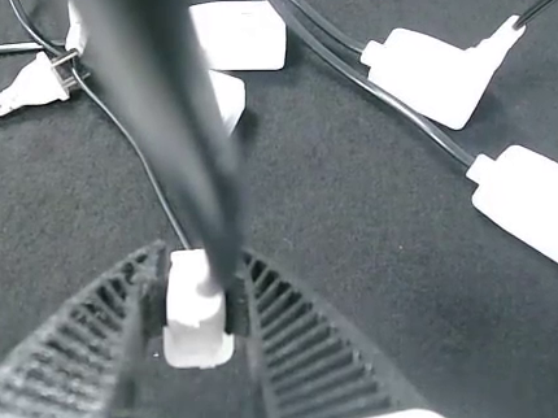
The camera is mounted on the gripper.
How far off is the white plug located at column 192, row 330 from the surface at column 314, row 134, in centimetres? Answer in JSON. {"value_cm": 16.3}
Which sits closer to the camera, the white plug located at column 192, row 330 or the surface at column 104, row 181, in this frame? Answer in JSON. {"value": "white plug located at column 192, row 330"}
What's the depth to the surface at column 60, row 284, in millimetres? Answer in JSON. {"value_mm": 248}
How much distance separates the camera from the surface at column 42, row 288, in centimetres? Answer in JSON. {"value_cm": 24.8}
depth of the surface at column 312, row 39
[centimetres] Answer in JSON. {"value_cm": 28.1}
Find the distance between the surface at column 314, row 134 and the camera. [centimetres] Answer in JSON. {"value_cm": 26.9}
